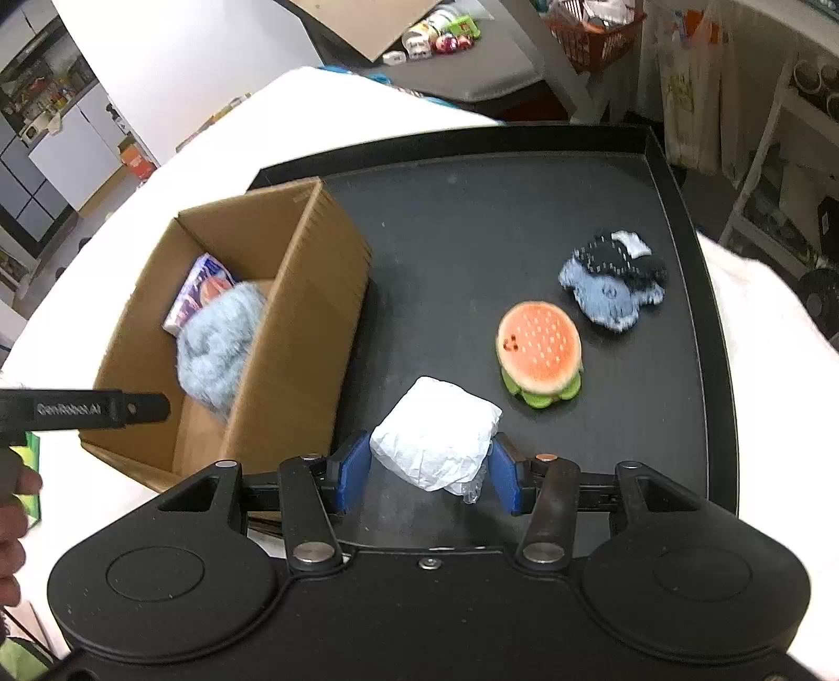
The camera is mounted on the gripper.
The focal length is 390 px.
Prompt: From the viewpoint of someone looking back toward the camera, is the white wrapped soft pack left of the blue-and-black knitted toy?
Response: no

Prompt: In normalised coordinates running from -1 at the left edge to +1 at the right edge, is the blue-and-black knitted toy's horizontal coordinate negative or positive?
Response: positive

Prompt: Moving straight at a fixed speed, which of the blue-and-black knitted toy or the white wrapped soft pack would take the camera fewer seconds to touch?
Response: the white wrapped soft pack

Prompt: If something moved straight from the lens to each object at the same pace, which trip, to the white wrapped soft pack or the blue-and-black knitted toy, would be slower?
Response: the blue-and-black knitted toy

